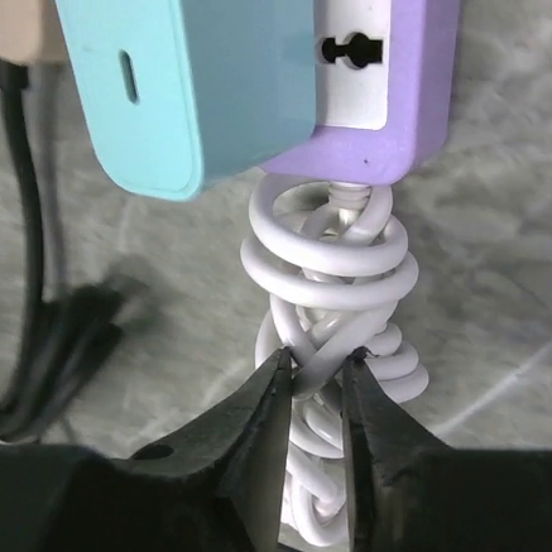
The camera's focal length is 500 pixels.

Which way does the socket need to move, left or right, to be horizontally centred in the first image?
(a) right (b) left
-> (b) left
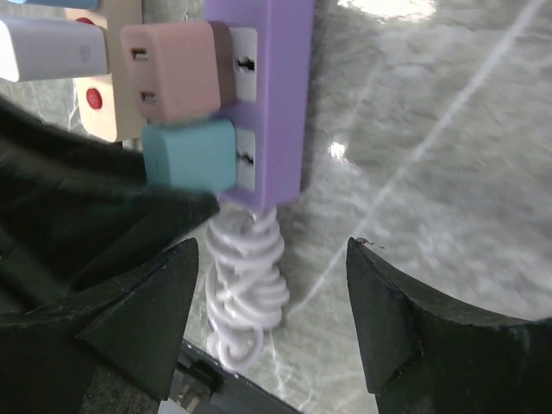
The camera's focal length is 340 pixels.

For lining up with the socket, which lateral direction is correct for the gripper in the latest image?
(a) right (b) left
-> (b) left
